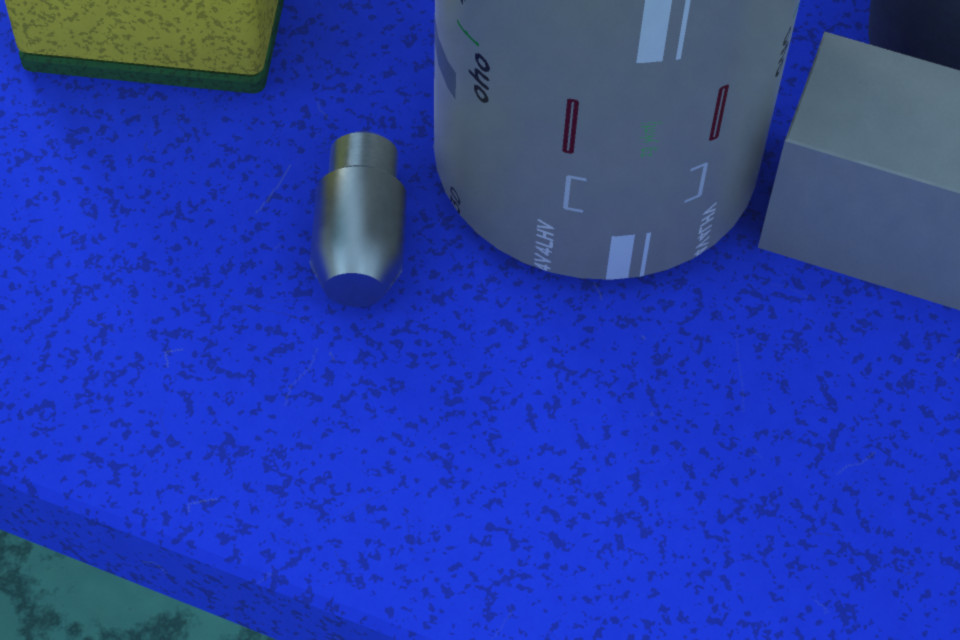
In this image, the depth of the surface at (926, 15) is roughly 44.3 cm.
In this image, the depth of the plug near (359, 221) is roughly 42.2 cm.
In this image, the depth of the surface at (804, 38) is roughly 48.1 cm.
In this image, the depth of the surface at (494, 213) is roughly 42.7 cm.
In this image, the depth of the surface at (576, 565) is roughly 40.1 cm.
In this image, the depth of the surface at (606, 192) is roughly 40.6 cm.
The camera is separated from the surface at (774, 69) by 40.0 cm.
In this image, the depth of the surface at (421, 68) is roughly 47.3 cm.
